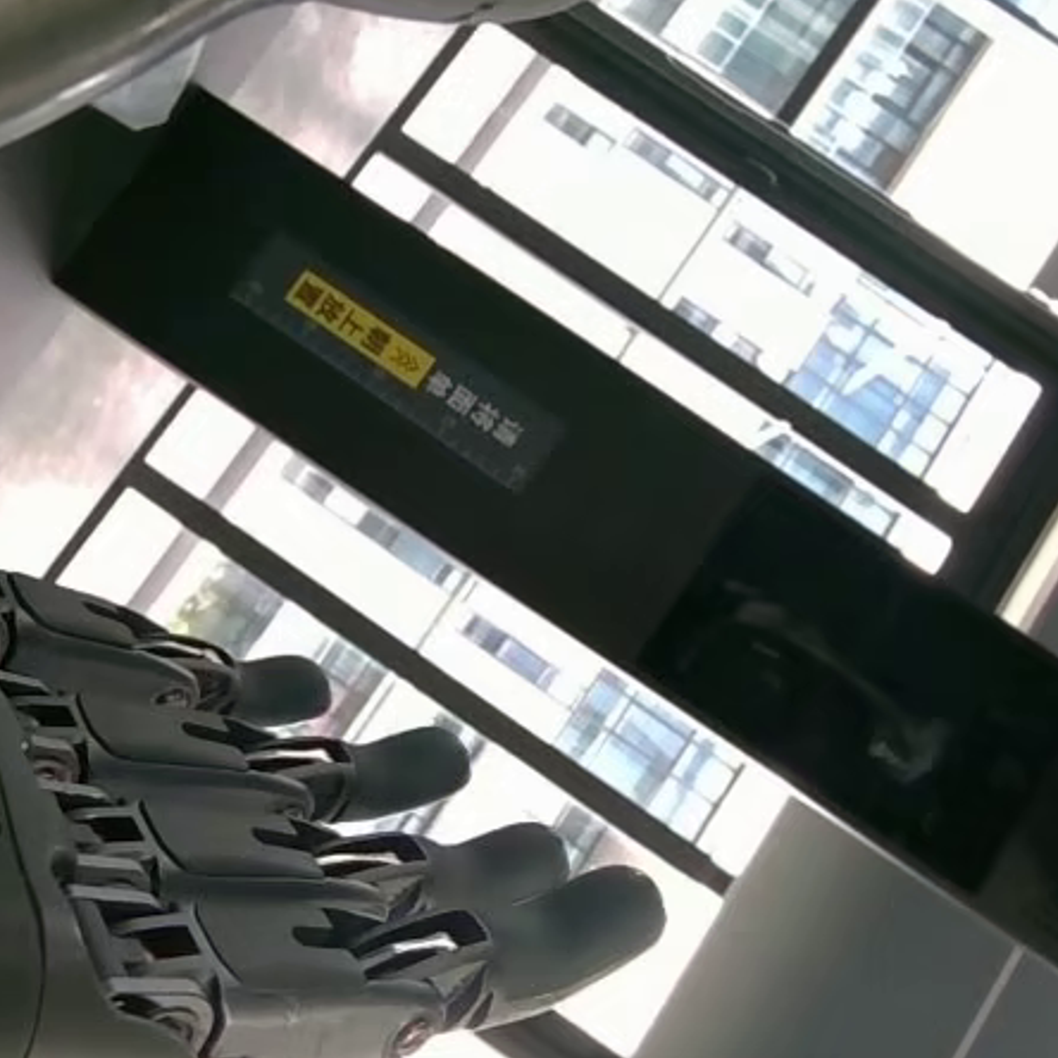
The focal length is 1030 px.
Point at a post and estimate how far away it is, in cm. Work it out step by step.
Pixel: (551, 465)
Opposite edges: (712, 730), (844, 515)
Apparent size = sqrt((844 - 712)^2 + (730 - 515)^2) = 252 px
Physical size: about 13.9 cm
Depth = focal length * physical size / apparent size = 1030 * 13.9 / 252 = 56.8 cm
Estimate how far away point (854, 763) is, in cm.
55.3
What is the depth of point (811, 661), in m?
0.557
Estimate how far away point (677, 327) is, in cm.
258.3
